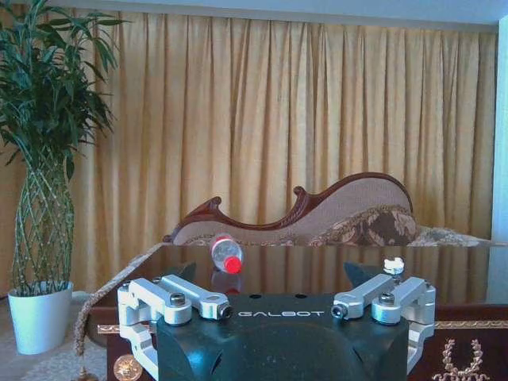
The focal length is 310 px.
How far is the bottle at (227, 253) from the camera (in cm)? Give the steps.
Real size ≈ 6.6 cm
Edge pixels: (211, 253), (242, 253)
Size in pixels = 242 - 211 = 31 px
Distance = focal length * real size / size in pixels = 310 * 6.6 / 31 = 66.0 cm
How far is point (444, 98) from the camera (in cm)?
274.5
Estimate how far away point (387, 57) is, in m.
2.702
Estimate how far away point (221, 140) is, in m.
2.572
